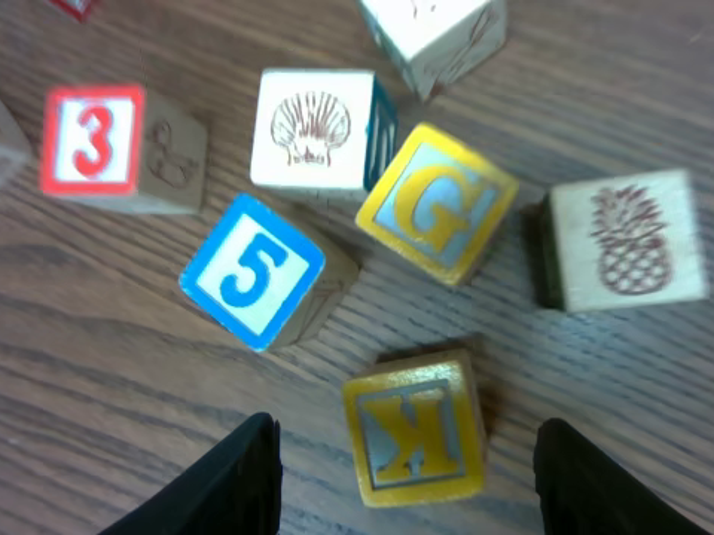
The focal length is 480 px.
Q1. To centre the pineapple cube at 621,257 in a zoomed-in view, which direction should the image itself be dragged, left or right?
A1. Left.

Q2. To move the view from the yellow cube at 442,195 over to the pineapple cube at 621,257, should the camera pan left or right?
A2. Right.

